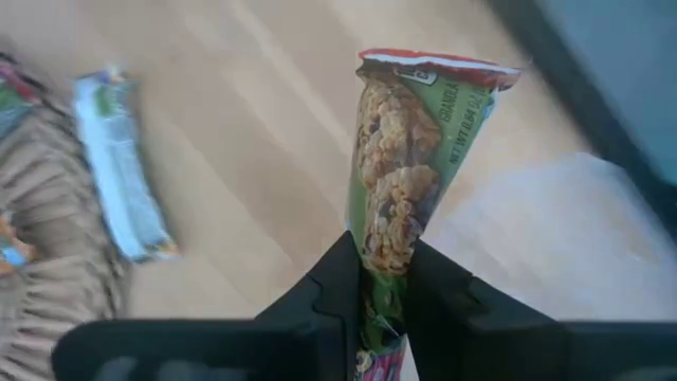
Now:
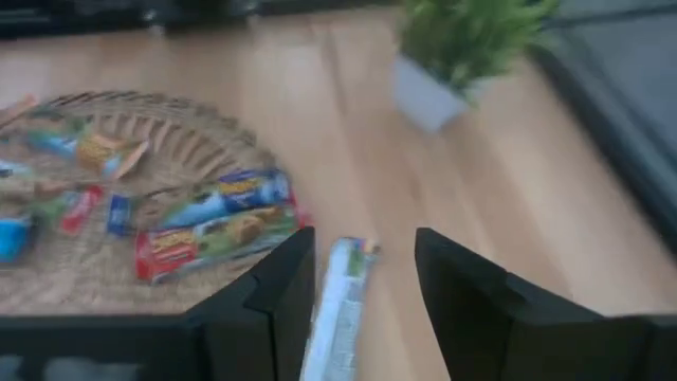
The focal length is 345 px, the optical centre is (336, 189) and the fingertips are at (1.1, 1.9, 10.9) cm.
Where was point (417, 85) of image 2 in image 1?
out of view
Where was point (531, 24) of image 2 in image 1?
out of view
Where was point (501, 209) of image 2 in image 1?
out of view
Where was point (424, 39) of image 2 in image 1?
out of view
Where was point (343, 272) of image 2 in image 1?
[96, 115]
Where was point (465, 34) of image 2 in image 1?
out of view
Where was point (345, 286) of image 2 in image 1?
[105, 129]
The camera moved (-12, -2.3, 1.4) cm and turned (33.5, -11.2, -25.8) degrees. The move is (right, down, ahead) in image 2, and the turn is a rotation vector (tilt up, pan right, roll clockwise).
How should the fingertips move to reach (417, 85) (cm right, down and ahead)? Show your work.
Match in image 1: out of view, so can't triangulate
Depth by eye ≈ 31.3 cm
Right of the camera = (x - centre x) × depth / focal length = (417 - 336) × 31.3 / 345 = 7.3 cm
Down from the camera = (y - centre y) × depth / focal length = (85 - 189) × 31.3 / 345 = -9.4 cm
Offset = (right, down, depth) - fingertips = (7.3, -9.4, 31.3) - (1.1, 1.9, 10.9) = (6.2, -11.3, 20.4) cm
Between the fingers? no
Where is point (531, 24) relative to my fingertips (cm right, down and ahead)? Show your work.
Match in image 1: out of view, so can't triangulate
Depth by eye ≈ 24.5 cm
Right of the camera ≈ 14.0 cm
Down from the camera ≈ -11.9 cm
Offset = (right, down, depth) - fingertips = (14.0, -11.9, 24.5) - (1.1, 1.9, 10.9) = (12.9, -13.8, 13.6) cm
Between the fingers? no
